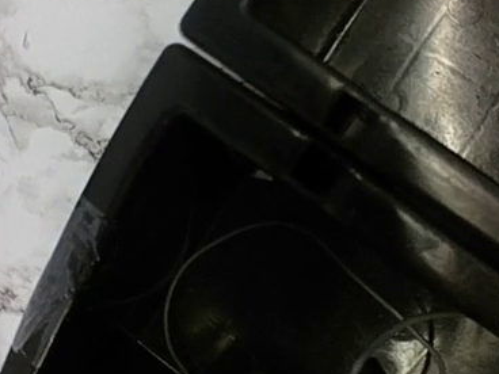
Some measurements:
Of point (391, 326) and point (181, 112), point (181, 112) is higher.
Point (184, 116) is 7.8 centimetres above the table.
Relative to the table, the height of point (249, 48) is 7.9 centimetres.
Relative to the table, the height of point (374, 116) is 8.0 centimetres.
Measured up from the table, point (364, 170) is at 7.9 centimetres.
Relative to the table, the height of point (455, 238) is 7.9 centimetres.
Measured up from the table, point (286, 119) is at 7.9 centimetres.
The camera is 15.3 centimetres above the table.
